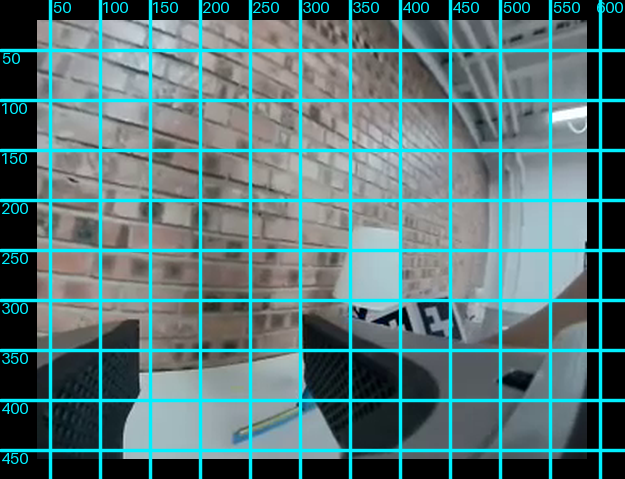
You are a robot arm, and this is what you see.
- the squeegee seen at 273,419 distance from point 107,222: 48 centimetres
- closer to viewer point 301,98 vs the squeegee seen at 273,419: the squeegee seen at 273,419
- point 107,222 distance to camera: 34 centimetres
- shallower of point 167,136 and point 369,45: point 167,136
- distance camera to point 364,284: 57 centimetres
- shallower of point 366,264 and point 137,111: point 137,111
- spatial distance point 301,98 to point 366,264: 49 centimetres
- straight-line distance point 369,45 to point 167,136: 107 centimetres
